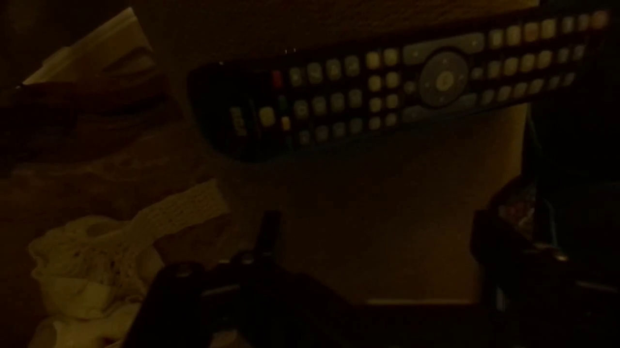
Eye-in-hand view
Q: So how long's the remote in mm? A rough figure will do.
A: Looks like 205 mm.
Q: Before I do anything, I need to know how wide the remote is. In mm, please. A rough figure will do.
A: It measures about 45 mm.
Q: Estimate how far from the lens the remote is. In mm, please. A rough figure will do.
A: Depth: 157 mm.
